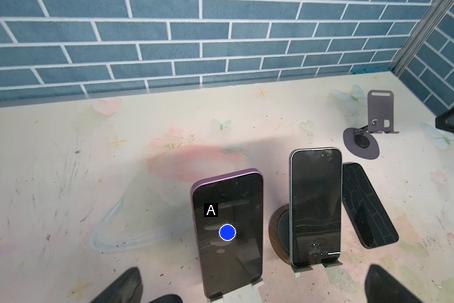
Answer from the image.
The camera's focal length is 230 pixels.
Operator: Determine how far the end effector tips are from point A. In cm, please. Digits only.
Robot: 14.0
